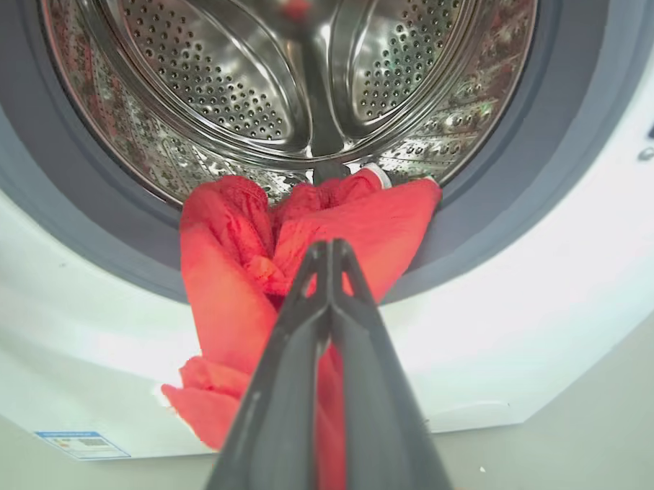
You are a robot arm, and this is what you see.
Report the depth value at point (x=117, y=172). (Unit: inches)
about 10.5in
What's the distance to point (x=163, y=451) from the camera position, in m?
about 0.455m
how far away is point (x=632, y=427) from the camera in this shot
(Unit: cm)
about 51.9cm
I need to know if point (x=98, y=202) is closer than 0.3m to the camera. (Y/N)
Y
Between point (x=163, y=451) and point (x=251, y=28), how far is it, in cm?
about 56.7cm
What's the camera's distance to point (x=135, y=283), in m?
about 0.248m
